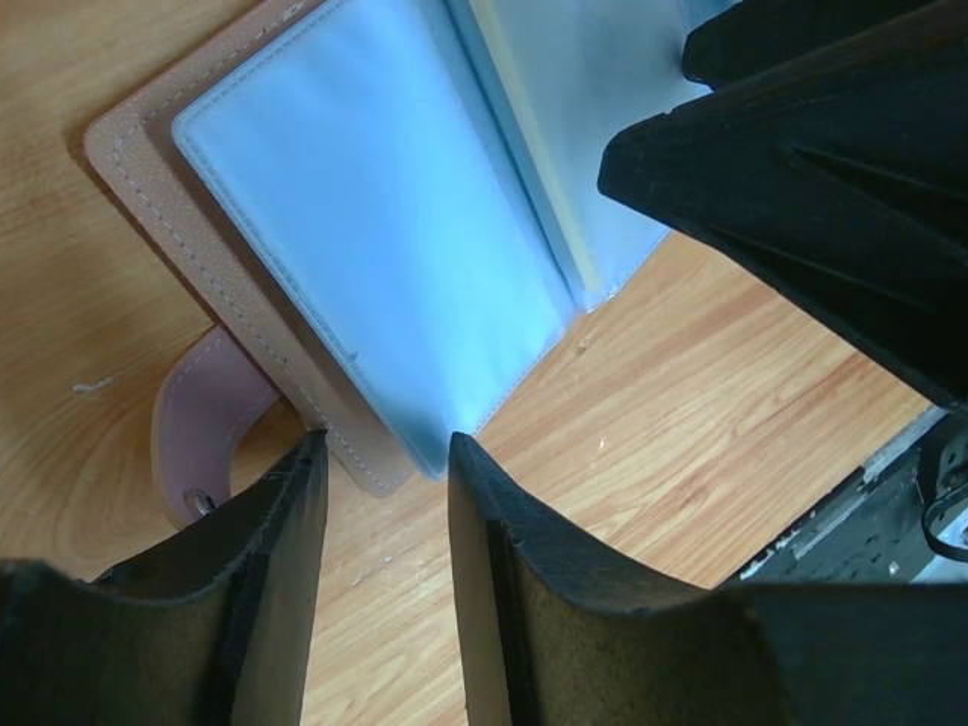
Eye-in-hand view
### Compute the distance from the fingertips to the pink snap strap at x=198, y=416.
42 millimeters

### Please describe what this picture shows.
The picture shows dark gripper fingers above a wooden surface on which lies an open, wallet-like item with a stitched pinkish-brown edge, pale blue panels and a snap strap.

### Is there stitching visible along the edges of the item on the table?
Yes, there is.

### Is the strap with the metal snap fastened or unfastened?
The strap is unfastened.

